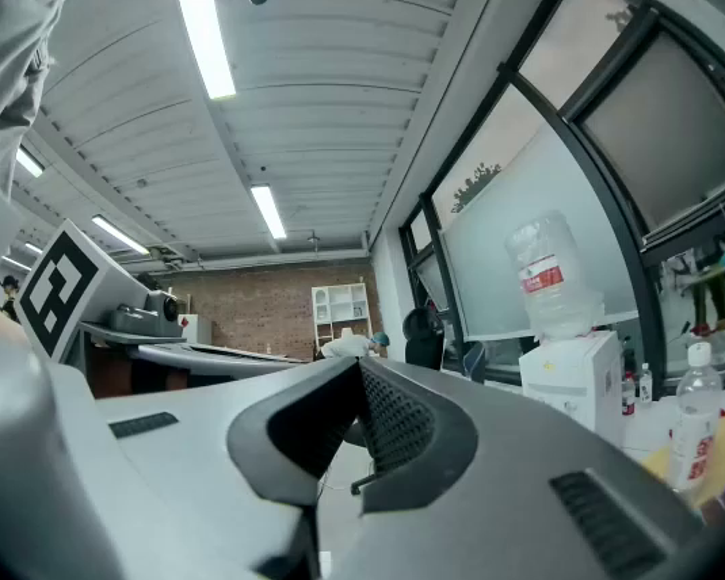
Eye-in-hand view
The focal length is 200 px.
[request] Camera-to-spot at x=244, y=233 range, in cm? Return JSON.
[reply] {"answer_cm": 313}
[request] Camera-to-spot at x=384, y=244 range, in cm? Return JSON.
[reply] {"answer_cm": 345}
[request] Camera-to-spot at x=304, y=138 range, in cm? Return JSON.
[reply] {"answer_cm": 166}
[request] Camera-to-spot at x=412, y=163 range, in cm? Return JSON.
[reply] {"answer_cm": 191}
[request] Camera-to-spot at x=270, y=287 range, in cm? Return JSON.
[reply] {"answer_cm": 381}
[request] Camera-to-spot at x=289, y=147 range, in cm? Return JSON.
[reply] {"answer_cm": 172}
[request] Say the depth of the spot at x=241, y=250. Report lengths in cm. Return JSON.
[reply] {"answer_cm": 369}
